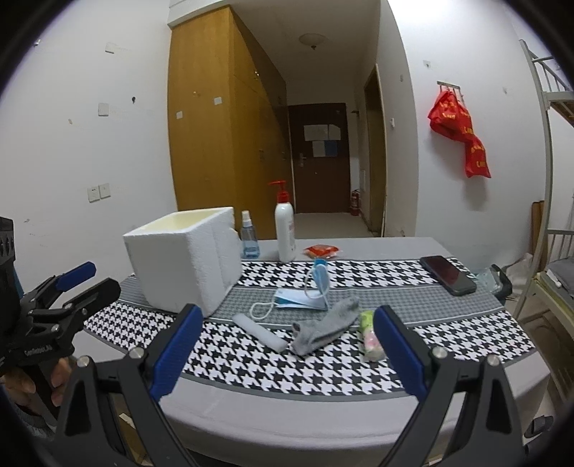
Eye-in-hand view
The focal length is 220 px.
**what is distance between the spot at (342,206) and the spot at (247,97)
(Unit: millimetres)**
2789 mm

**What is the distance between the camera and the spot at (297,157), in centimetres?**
379.9 cm

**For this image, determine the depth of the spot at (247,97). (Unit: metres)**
1.632 m

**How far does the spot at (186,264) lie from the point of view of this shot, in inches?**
12.6 in

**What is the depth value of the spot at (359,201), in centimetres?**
370.5 cm

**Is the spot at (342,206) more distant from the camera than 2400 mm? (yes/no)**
yes

